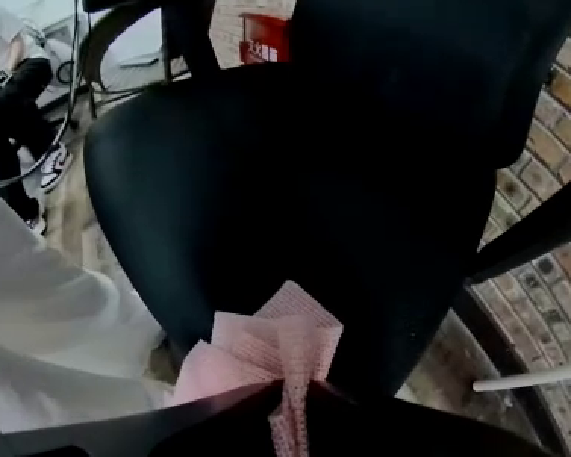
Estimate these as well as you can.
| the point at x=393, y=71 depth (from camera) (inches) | 13.8 |
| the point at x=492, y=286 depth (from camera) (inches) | 18.8 |
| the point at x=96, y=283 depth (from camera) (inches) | 14.2 |
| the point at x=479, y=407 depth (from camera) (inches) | 15.7 |
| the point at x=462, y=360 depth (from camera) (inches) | 19.0 |
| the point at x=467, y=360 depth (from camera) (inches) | 18.9 |
